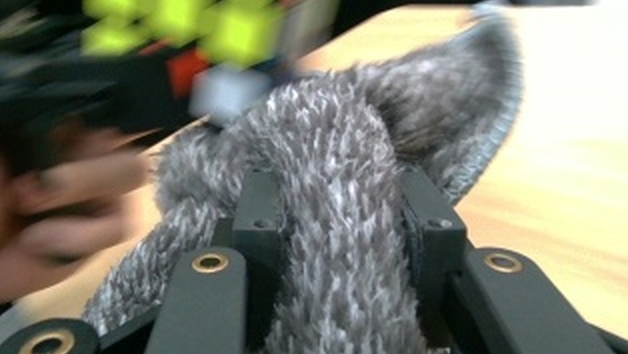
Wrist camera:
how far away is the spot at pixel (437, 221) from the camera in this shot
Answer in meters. Approx. 0.077 meters.
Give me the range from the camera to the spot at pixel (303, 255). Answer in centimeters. Approx. 7.5 centimeters.
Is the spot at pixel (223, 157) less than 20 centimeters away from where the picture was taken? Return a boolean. True
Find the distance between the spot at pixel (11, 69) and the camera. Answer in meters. Approx. 0.131 meters.
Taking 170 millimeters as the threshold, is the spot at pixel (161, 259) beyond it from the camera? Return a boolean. False
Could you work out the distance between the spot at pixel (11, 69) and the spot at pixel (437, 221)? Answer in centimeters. Approx. 13.5 centimeters.
